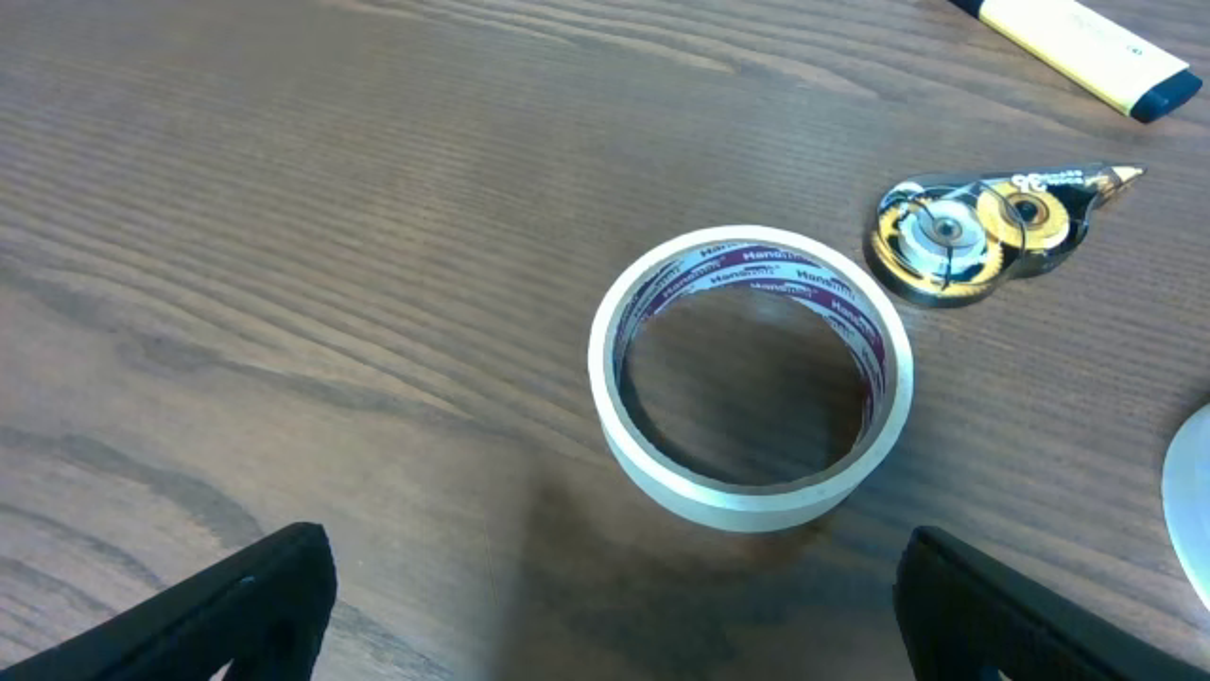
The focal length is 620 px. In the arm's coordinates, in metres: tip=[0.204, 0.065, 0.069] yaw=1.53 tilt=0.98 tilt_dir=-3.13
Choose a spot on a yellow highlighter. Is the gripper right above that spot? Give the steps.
Yellow highlighter: pixel (1123, 69)
Going straight down, the gripper lands at: (629, 615)
Error right in the image ≈ 0.190 m
Error up in the image ≈ 0.187 m
Image right, in the arm's axes = (cos(yaw), sin(yaw)) = (cos(1.53), sin(1.53)) = (0.041, 0.999)
Image up, in the arm's axes = (-sin(yaw), cos(yaw)) = (-0.999, 0.041)
Move = error right · image right + error up · image up = 0.190 · (0.041, 0.999) + 0.187 · (-0.999, 0.041) = (-0.179, 0.197) m
Target = tip + move = (0.204, 0.065) + (-0.179, 0.197) = (0.025, 0.262) m
Length of the move = √((-0.179)² + 0.197²) = 0.266 m
Lined up (within 0.02 m)? 0.266 ≥ 0.02, so no
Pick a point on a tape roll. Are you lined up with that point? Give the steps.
Tape roll: pixel (766, 258)
Going straight down, the gripper lands at: (629, 615)
Error right in the image ≈ 0.046 m
Error up in the image ≈ 0.103 m
Image right, in the arm's axes = (cos(yaw), sin(yaw)) = (cos(1.53), sin(1.53)) = (0.041, 0.999)
Image up, in the arm's axes = (-sin(yaw), cos(yaw)) = (-0.999, 0.041)
Move = error right · image right + error up · image up = 0.046 · (0.041, 0.999) + 0.103 · (-0.999, 0.041) = (-0.101, 0.050) m
Target = tip + move = (0.204, 0.065) + (-0.101, 0.050) = (0.103, 0.115) m
Length of the move = √((-0.101)² + 0.050²) = 0.113 m
Lined up (within 0.02 m)? 0.113 ≥ 0.02, so no
